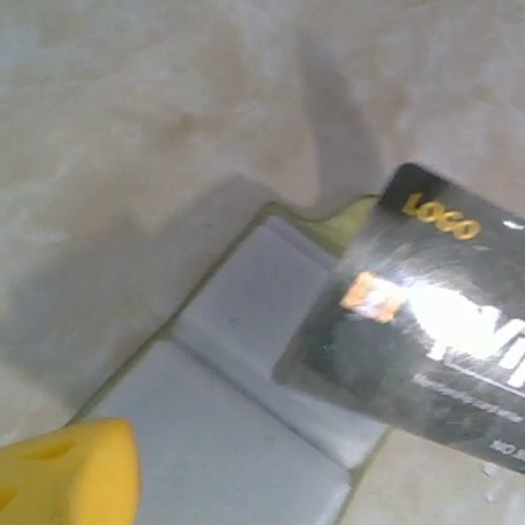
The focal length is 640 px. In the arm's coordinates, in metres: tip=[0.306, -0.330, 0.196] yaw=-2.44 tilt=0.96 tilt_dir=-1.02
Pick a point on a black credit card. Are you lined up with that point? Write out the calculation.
Black credit card: at (472, 332)
Spot straight below the gripper: (240, 515)
Gap right in the picture ~ 0.033 m
Gap up in the picture ~ 0.028 m
Picture right, in the arm's axes = (cos(yaw), sin(yaw)) = (cos(-2.44), sin(-2.44)) = (-0.764, -0.645)
Picture up, in the arm's axes = (-sin(yaw), cos(yaw)) = (0.645, -0.764)
Move = gap right * picture right + gap up * picture up = 0.033 * (-0.764, -0.645) + 0.028 * (0.645, -0.764) = (-0.007, -0.043) m
Target = tip + move = (0.306, -0.330) + (-0.007, -0.043) = (0.299, -0.373) m
Distance to move = sqrt((-0.007)**2 + (-0.043)**2) = 0.044 m
Lined up (within 0.02 m)? 0.044 >= 0.02, so no
